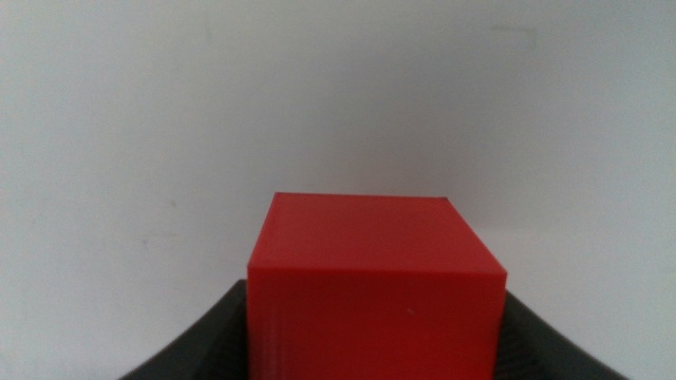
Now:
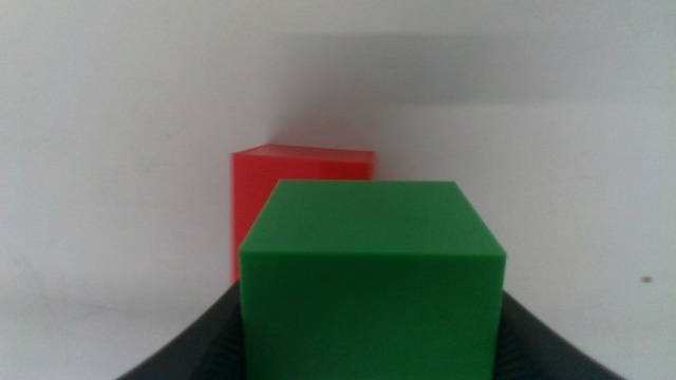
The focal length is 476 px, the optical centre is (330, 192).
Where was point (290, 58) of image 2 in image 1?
[325, 117]
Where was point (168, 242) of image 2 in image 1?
[165, 326]
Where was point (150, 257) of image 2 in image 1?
[142, 342]
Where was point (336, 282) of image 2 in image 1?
moved
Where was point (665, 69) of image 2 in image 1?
out of view
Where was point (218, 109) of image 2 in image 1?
[234, 172]
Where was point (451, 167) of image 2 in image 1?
[510, 253]
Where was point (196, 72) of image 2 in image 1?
[210, 127]
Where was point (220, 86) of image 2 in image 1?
[238, 144]
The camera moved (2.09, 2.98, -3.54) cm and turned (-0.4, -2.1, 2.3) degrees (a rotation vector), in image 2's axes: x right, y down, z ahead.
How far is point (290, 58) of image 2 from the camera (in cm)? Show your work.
Same point in image 1: (325, 117)
Lens distortion: small
With the camera's turn undone = (325, 117) rotated by (0.4, 2.1, -2.3) degrees = (339, 113)
Disparity in y = 113 - 58 = 55 px
Pixels from centre = 113 - 192 = -79 px
Depth = (focal length * move down - pixels from centre * move ahead) / disparity = (476 * 2.98 - (-79) * (-3.54)) / 55 = (1418.48 - 279.66) / 55 = 1138.82 / 55 = 20.7 cm
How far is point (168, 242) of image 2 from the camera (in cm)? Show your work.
Same point in image 1: (165, 326)
Lens distortion: small
With the camera's turn undone = (165, 326) rotated by (0.4, 2.1, -2.3) degrees = (190, 327)
Disparity in y = 327 - 242 = 85 px
Pixels from centre = 327 - 192 = 135 px
Depth = (focal length * move down - pixels from centre * move ahead) / disparity = (476 * 2.98 - 135 * (-3.54)) / 85 = (1418.48 - (-477.9)) / 85 = 1896.38 / 85 = 22.3 cm
